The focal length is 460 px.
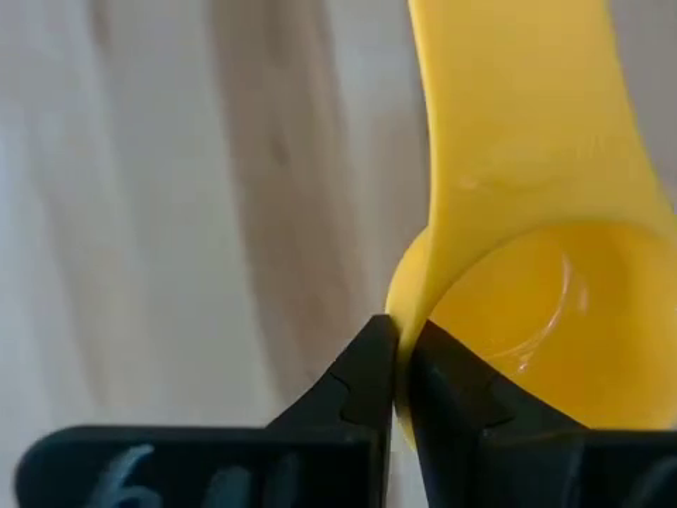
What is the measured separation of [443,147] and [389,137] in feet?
0.291

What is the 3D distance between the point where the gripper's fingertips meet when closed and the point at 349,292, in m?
0.065

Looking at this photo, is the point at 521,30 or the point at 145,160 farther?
the point at 145,160

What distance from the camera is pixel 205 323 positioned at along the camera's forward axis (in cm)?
17.7

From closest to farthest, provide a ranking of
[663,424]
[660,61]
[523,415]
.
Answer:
[523,415] → [663,424] → [660,61]

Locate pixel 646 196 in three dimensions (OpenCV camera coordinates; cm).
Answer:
(5.9, -1.1, 8.4)

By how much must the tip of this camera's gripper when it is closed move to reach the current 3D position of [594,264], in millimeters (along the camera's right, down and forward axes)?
(49, -17, 3)

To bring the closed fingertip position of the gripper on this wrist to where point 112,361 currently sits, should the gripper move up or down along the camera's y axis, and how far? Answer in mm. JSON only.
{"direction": "down", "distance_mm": 22}

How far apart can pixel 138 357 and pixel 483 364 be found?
0.482ft

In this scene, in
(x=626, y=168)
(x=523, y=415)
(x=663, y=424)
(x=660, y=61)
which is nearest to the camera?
(x=523, y=415)

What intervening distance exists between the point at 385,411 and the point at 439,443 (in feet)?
0.056

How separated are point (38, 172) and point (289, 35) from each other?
0.109 metres

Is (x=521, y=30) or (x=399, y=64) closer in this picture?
(x=521, y=30)

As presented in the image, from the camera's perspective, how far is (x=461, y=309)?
0.121 meters

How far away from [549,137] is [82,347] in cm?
18.0

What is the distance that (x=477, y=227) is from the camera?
84 mm

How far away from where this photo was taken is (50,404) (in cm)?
18.4

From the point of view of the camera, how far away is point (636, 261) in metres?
0.103

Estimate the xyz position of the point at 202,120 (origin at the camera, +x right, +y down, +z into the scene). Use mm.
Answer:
(-50, -50, 173)

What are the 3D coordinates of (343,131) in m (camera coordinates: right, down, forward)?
(0.002, -0.045, 0.169)

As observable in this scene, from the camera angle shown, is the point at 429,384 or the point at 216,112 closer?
the point at 429,384

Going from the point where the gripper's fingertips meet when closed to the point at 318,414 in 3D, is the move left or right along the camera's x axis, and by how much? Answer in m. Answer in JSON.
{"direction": "left", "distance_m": 0.018}

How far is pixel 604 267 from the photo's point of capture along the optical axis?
0.111m

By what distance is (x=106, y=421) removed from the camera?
0.183 m

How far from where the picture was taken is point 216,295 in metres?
0.176

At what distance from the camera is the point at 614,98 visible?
0.267ft

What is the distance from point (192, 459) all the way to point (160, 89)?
6.55 inches
